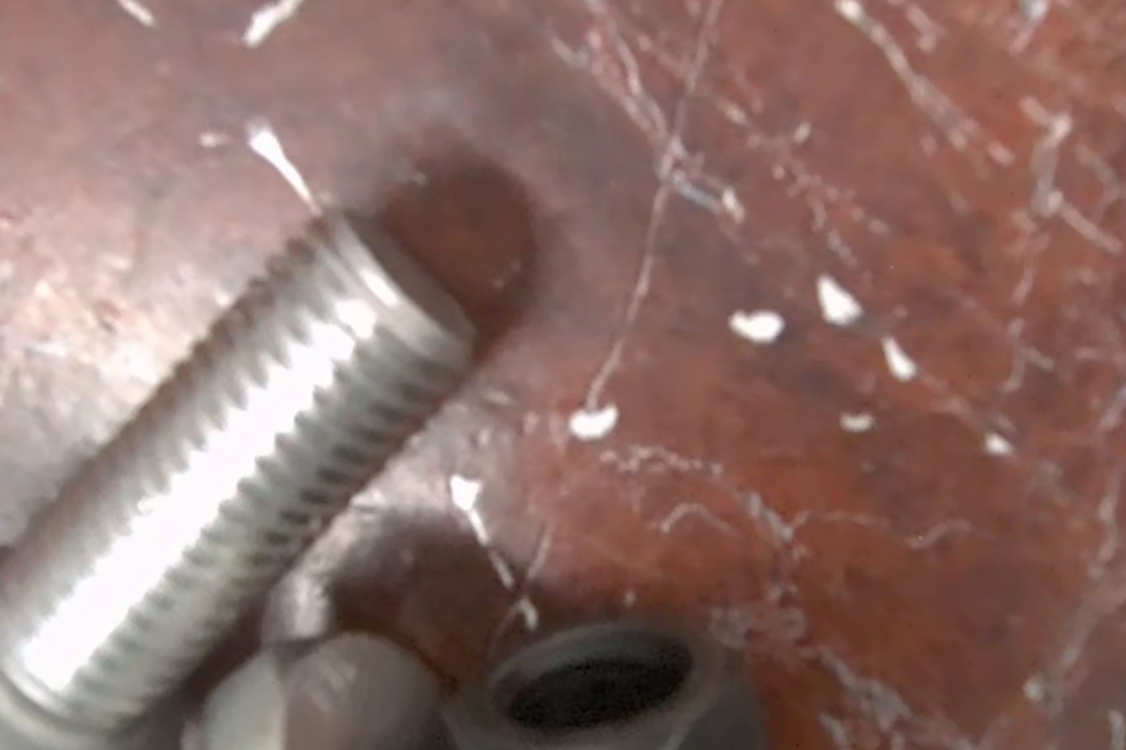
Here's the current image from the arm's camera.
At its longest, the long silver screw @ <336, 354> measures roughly 4.0 cm.
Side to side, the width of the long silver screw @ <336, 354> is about 1.5 cm.
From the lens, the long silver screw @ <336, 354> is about 7.6 cm away.
